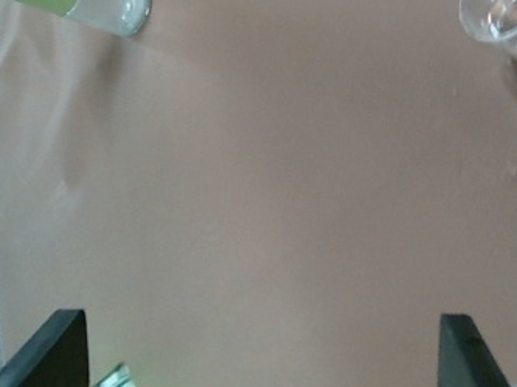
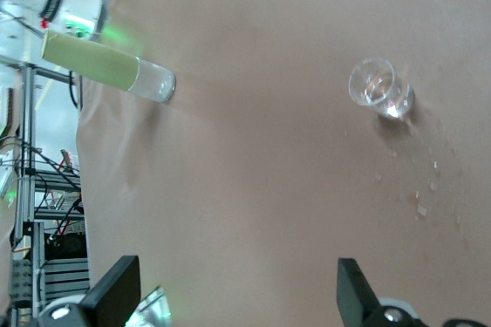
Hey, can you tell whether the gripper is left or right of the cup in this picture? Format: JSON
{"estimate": "left"}
